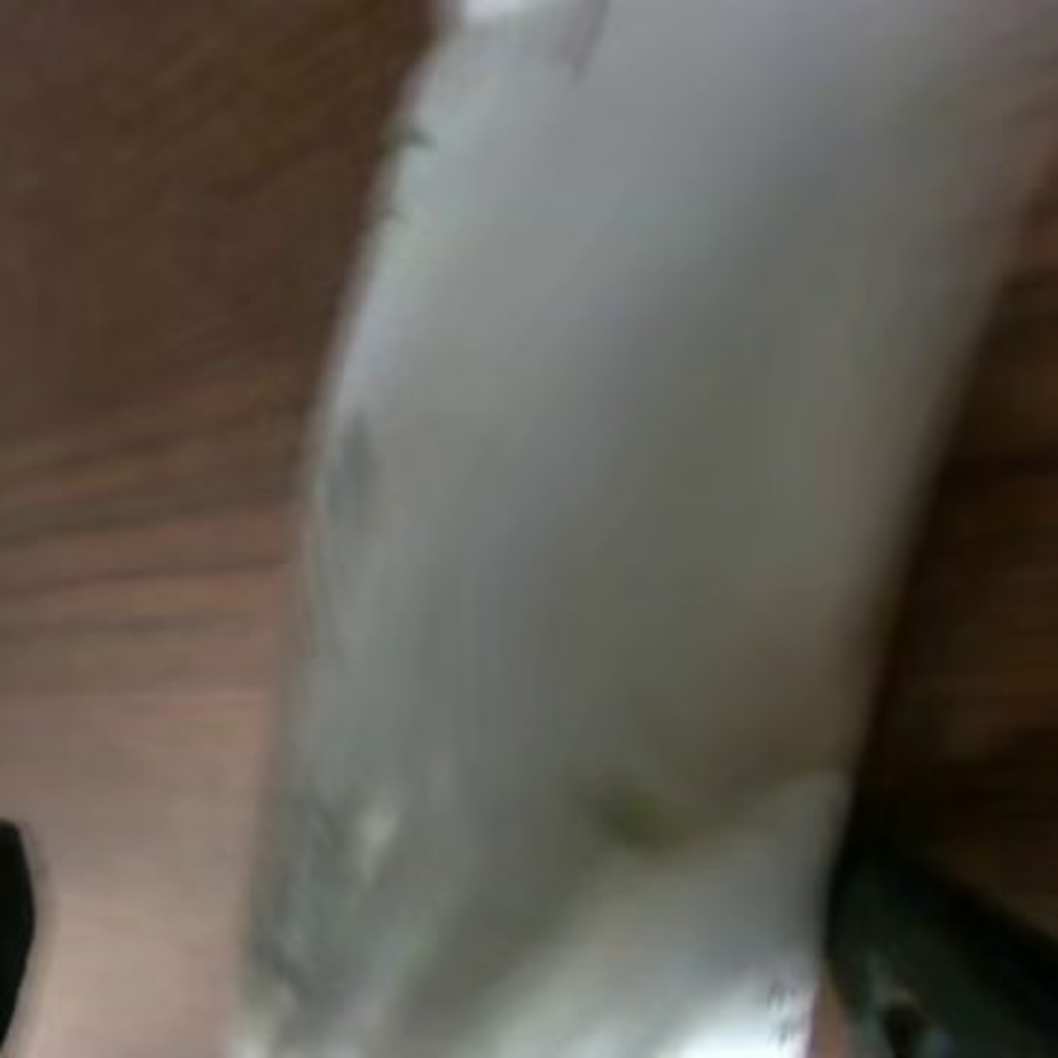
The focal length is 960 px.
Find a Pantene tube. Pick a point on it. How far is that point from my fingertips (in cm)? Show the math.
Where the fingertips would meet: pixel (427, 876), depth ≈ 9.5 cm
Pantene tube: pixel (709, 189), depth ≈ 7.9 cm
Forward = object depth - fingertip depth = 7.9 - 9.5 = -1.6 cm
Right of the fingertips ≈ 2.4 cm
Down from the fingertips ≈ -6.3 cm
Straight-line distance = √(forward² + right² + down²) = √((-1.6)² + 2.4² + (-6.3)²) = 6.9 cm
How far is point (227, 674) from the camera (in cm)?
14.8
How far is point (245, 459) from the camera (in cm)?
13.0
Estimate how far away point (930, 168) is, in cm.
7.2
